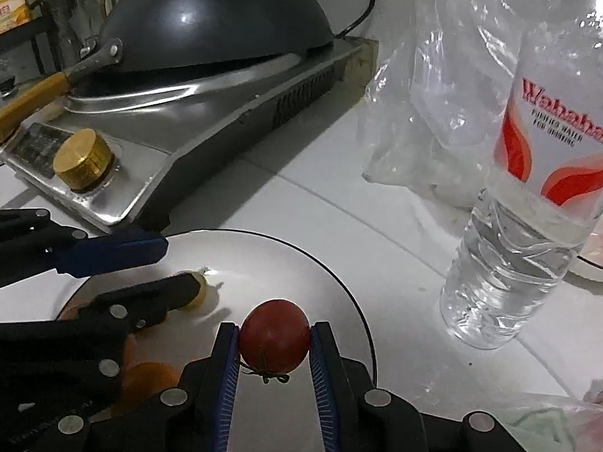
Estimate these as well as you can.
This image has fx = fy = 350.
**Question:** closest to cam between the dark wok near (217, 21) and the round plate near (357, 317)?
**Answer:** round plate

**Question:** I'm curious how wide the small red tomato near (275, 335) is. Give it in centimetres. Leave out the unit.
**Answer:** 2.5

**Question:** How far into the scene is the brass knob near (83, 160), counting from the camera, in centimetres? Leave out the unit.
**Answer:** 18.3

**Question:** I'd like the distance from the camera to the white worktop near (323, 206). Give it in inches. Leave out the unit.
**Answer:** 11.0

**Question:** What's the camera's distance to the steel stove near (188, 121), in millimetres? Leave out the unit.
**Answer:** 233

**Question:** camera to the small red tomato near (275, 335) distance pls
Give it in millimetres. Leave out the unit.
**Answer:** 111

